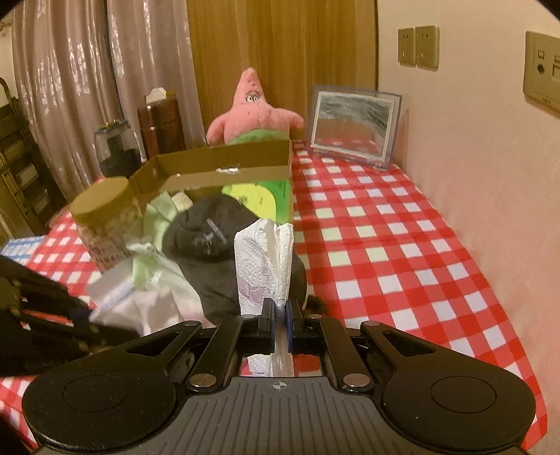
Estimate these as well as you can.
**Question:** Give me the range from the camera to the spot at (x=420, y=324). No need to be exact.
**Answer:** 25 cm.

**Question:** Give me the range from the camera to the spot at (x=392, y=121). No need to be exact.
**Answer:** 48 cm.

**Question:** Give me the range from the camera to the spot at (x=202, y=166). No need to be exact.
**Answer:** 58 cm.

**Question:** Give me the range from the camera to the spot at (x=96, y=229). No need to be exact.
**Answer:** 26 cm.

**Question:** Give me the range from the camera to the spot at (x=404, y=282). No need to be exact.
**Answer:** 30 cm.

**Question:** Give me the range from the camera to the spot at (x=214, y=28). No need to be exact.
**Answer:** 49 cm.

